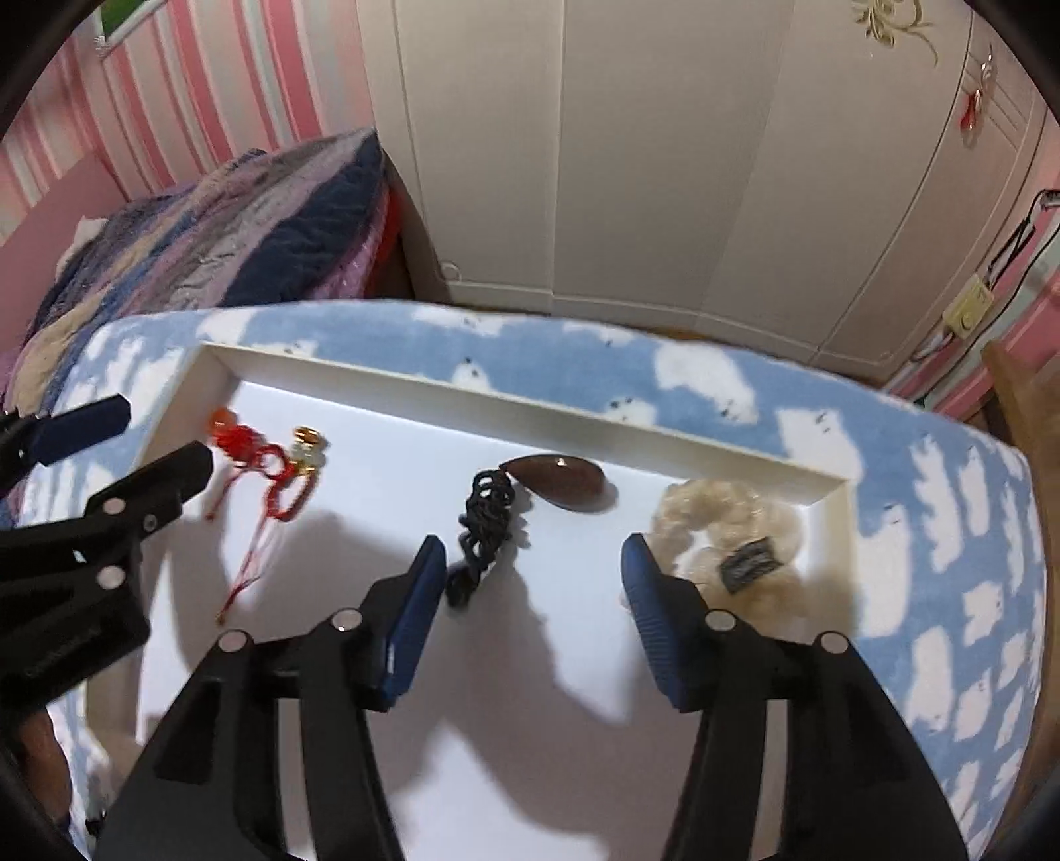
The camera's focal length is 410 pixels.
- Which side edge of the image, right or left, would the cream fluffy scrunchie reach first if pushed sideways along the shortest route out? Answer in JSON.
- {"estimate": "right"}
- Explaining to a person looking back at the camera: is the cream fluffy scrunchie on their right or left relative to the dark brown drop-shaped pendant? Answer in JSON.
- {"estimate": "left"}
